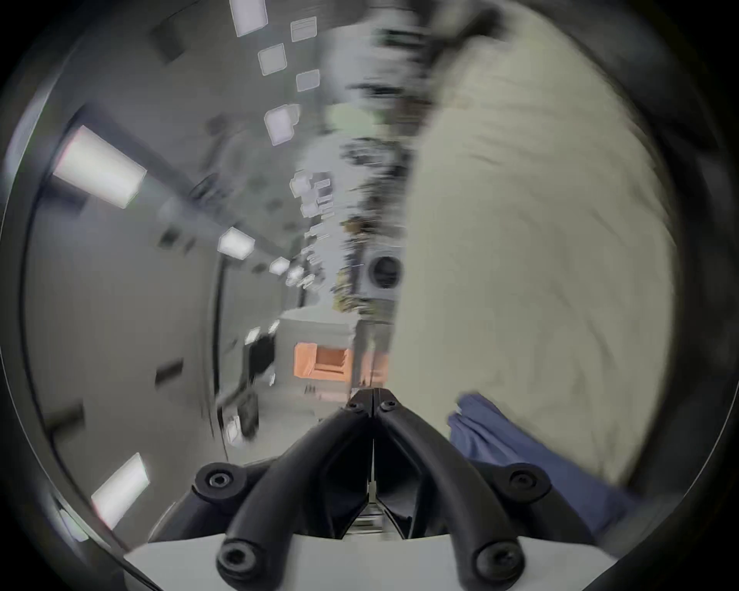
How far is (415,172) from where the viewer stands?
1009mm

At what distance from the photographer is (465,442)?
1.243 feet

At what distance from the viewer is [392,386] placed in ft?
3.75

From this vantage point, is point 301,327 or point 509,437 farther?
point 301,327

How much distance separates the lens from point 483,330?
15.82 inches

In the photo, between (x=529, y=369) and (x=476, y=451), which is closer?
(x=529, y=369)

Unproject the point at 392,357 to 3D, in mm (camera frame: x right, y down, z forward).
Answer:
(128, 357, 1219)

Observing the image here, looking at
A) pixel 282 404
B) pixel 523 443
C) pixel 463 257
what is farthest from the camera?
pixel 282 404

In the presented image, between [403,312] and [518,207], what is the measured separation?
818mm

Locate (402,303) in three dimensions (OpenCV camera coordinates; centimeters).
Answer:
(16.6, 3.7, 110.1)

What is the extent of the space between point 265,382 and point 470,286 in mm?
7680

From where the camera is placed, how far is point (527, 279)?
29.2 centimetres

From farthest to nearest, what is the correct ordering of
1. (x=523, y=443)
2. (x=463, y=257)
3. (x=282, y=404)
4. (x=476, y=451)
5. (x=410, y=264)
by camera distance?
(x=282, y=404) → (x=410, y=264) → (x=463, y=257) → (x=476, y=451) → (x=523, y=443)

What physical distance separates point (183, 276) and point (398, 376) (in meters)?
6.35

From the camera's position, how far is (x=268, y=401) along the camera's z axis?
20.480ft

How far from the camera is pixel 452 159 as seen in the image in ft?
1.86

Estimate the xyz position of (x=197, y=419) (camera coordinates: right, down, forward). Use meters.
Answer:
(-5.308, 3.827, 4.579)

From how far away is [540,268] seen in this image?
264mm

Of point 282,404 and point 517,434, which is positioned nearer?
point 517,434

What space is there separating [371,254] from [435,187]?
1630 millimetres

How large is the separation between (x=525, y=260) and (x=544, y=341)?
0.445ft

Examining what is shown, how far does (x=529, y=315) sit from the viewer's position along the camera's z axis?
11.10 inches

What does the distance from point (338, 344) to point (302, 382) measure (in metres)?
1.81
